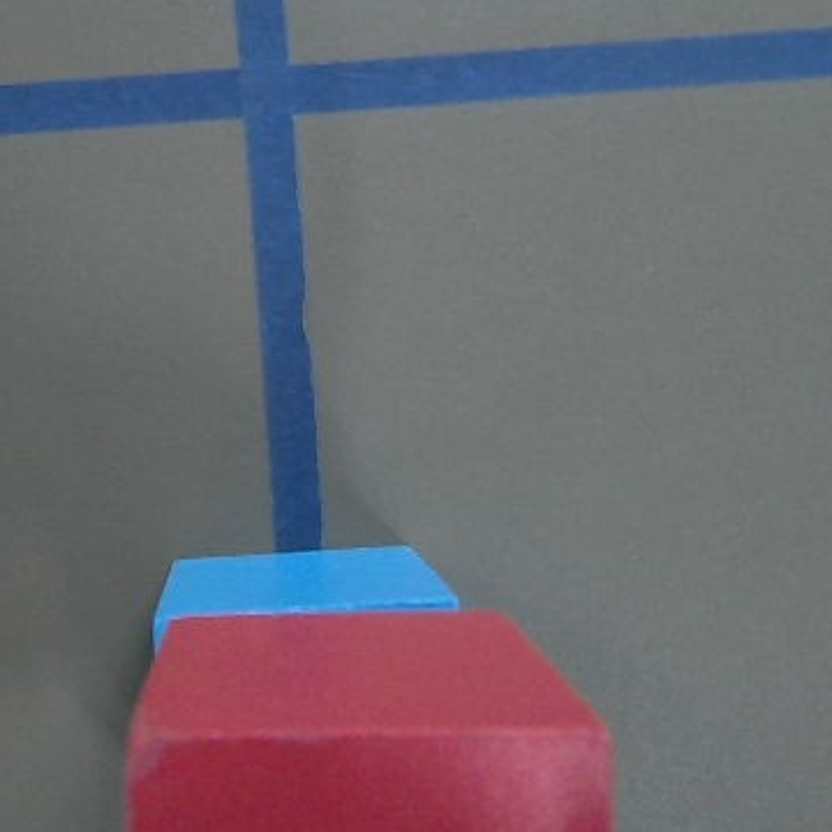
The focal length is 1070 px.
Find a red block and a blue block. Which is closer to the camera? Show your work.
Red block: at (331, 761), depth ~ 10.9 cm
Blue block: at (322, 581), depth ~ 19.3 cm
Depths: 10.9 < 19.3
Closer to the camera: red block
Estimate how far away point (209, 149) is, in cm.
21.6
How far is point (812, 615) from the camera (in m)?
0.220
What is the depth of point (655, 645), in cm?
21.9
